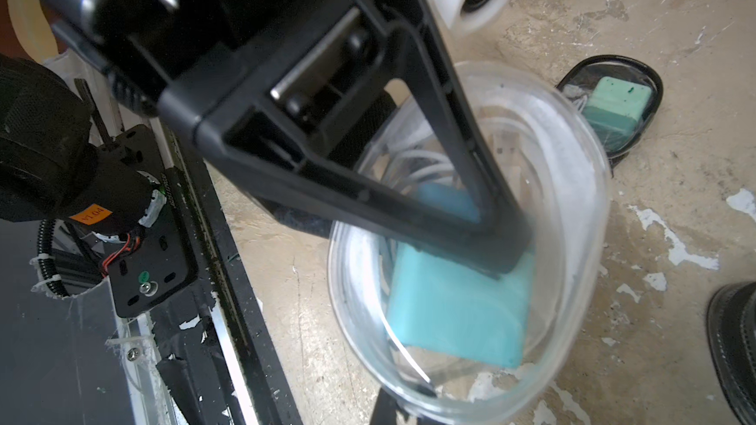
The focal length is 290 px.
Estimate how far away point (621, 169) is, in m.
0.257
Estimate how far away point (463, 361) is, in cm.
8.3
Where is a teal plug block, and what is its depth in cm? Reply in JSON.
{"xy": [456, 315], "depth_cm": 8.2}
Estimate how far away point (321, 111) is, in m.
0.073
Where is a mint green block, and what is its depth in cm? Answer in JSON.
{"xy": [614, 102], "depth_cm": 24.2}
